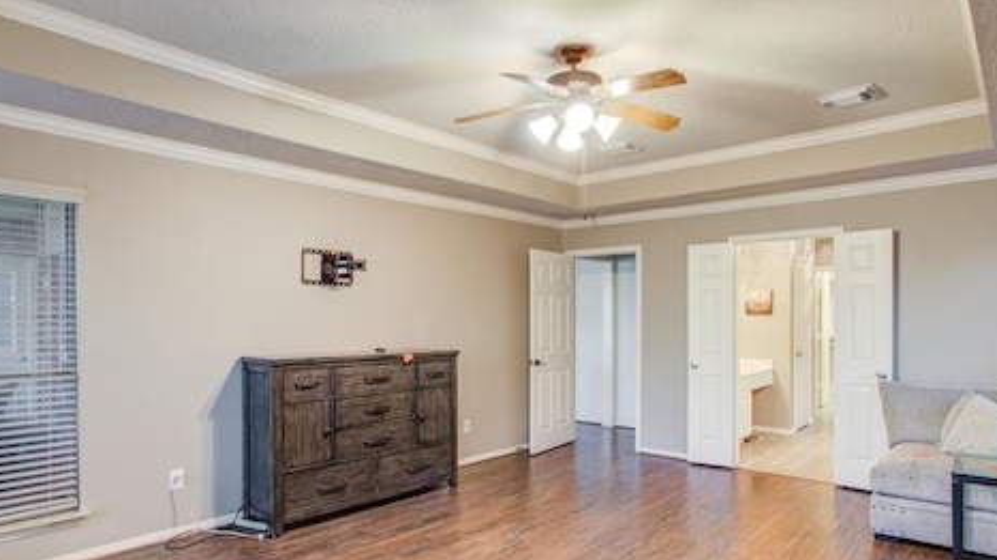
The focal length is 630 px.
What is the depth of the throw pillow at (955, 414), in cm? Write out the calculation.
Edge pixels: (972, 391), (939, 443)
Physical size ≈ 40.4 cm
Size in pixels = √((972 - 939)² + (443 - 391)²) = 62 px
Depth = focal length × physical size / size in pixels = 630 × 40.4 / 62 = 410.5 cm
